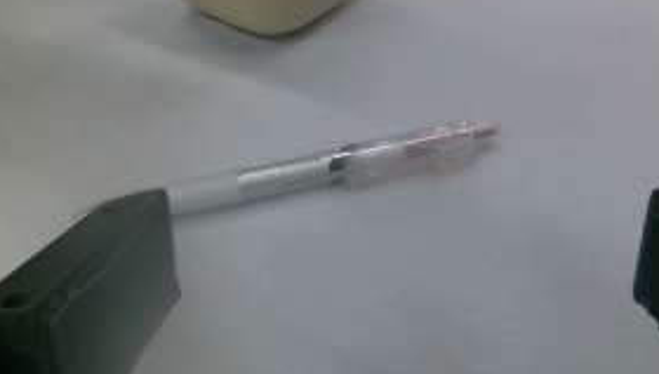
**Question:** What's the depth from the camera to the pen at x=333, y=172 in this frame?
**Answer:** Around 17.7 cm.

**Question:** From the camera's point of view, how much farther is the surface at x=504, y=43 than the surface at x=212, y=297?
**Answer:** Around 8.2 cm.

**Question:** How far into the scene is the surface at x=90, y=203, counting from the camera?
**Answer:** Around 18.5 cm.

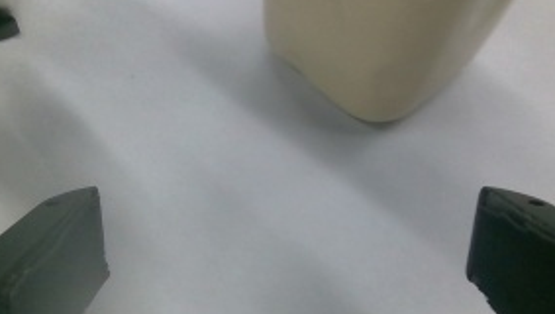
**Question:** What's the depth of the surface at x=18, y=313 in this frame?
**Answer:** Around 5.7 cm.

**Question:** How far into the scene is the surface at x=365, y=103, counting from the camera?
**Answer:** Around 17.4 cm.

